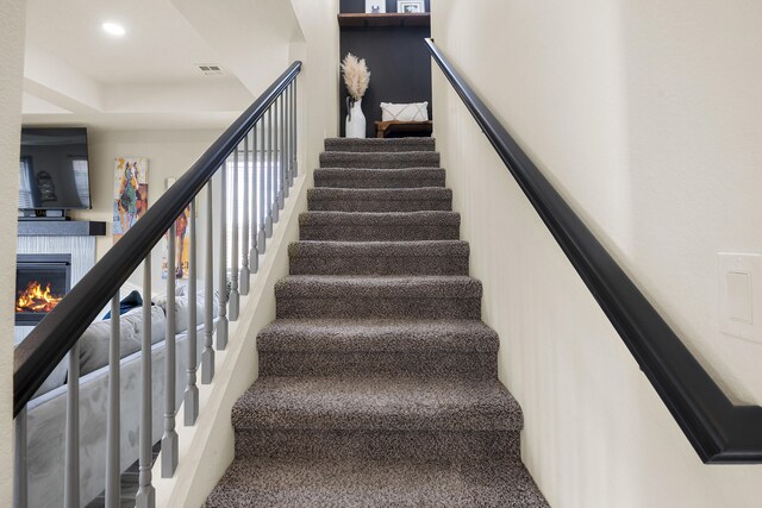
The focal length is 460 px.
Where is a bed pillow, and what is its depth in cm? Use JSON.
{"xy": [405, 112], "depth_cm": 437.9}
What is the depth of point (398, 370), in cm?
186.7
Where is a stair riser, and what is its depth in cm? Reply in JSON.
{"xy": [378, 446], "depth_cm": 163.0}
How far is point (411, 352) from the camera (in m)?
1.861
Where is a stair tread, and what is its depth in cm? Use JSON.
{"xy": [378, 405], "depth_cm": 163.8}
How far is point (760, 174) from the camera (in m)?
0.938
